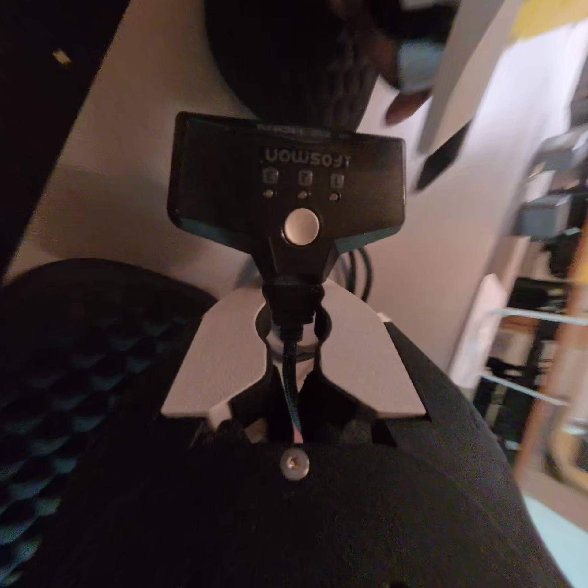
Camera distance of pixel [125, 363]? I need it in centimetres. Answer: Looks like 13.1cm.
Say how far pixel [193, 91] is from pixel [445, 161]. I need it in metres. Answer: Estimated: 0.141m.
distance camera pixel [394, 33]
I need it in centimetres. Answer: The depth is 10.8cm.
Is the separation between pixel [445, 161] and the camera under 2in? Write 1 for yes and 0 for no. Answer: 0
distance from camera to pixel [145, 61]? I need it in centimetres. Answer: Pixel [145, 61] sits about 12.6cm away.
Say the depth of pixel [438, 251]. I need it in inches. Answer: Pixel [438, 251] sits about 13.7in away.
